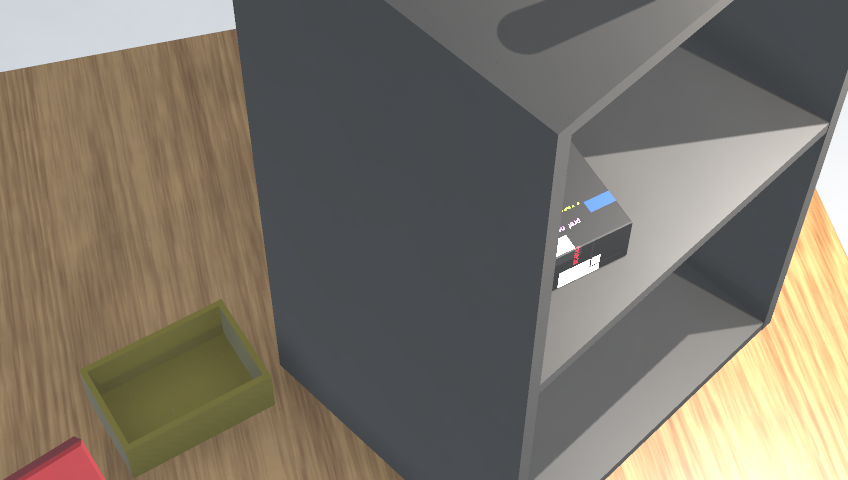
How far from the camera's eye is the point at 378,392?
1.18 metres

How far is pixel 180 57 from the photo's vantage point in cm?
146.6

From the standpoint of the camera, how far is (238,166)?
1403 millimetres

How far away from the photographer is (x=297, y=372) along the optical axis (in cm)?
128.0

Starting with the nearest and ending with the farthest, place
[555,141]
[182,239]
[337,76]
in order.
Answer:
1. [555,141]
2. [337,76]
3. [182,239]

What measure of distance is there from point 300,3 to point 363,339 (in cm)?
30.3

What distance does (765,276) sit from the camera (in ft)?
4.17

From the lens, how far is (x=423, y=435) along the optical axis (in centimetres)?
116.1

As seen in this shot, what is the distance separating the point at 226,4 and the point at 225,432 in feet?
4.88

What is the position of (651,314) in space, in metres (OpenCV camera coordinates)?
(0.174, 0.057, 1.315)

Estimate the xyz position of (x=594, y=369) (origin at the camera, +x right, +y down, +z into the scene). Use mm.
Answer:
(128, 97, 1288)

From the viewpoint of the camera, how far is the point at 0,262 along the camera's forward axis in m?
1.35

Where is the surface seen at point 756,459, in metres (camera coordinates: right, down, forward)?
(0.243, 0.161, 1.258)

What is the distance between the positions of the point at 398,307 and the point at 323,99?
0.16 metres

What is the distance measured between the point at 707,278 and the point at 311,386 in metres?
0.32

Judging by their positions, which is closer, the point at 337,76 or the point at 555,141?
the point at 555,141

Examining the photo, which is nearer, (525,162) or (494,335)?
(525,162)

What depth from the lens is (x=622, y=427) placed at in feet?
4.14

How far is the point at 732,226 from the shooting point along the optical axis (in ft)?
4.14

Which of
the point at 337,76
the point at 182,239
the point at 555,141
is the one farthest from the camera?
the point at 182,239

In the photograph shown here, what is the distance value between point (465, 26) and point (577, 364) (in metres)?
0.52

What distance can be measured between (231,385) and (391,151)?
1.356 ft

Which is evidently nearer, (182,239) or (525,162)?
(525,162)
